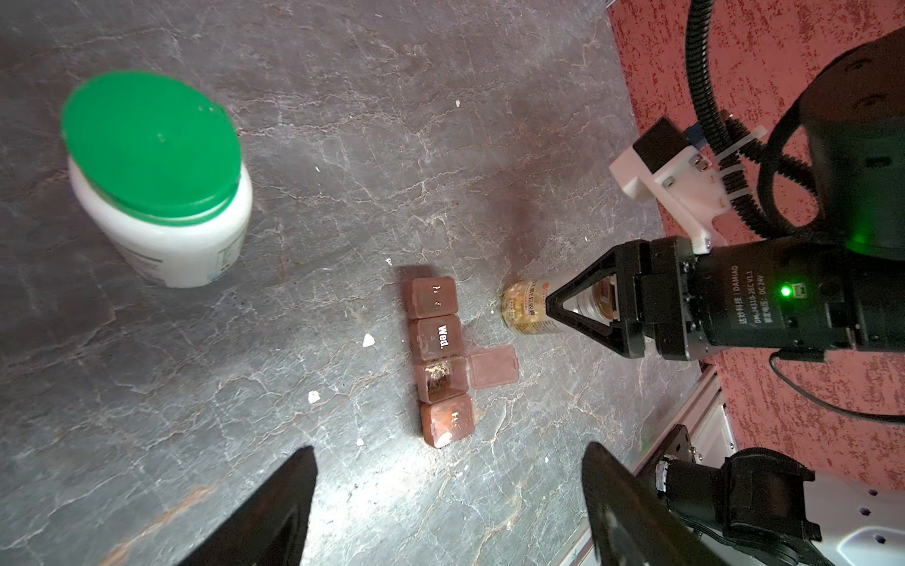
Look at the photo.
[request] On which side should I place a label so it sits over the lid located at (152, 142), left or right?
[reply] left
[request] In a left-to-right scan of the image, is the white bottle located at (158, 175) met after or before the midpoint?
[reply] before
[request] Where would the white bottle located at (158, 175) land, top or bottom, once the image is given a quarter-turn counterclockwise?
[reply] bottom
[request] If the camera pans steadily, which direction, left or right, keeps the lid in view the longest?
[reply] left
